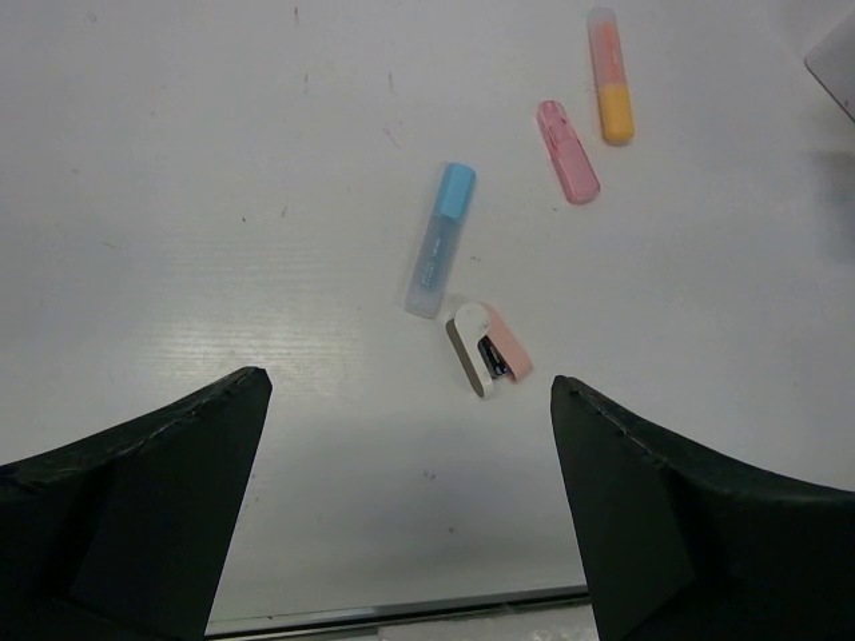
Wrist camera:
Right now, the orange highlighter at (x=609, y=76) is 14.9 in from the gripper tips.
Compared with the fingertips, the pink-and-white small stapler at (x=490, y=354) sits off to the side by 1.9 in right.
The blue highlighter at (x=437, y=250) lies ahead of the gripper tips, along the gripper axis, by 7.8 in.
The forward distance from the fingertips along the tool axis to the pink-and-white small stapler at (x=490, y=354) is 5.2 in.
